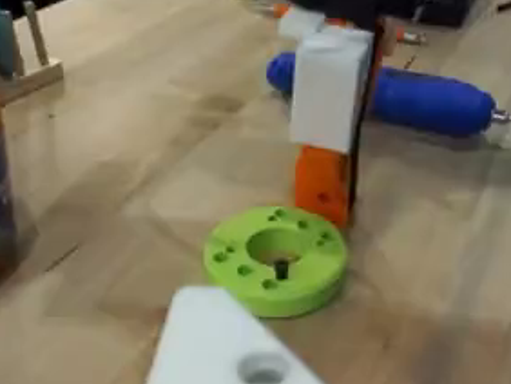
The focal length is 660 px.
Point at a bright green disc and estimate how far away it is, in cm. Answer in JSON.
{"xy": [274, 247], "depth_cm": 42.4}
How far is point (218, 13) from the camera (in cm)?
78.0
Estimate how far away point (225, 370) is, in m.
0.120
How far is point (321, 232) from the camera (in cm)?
42.3
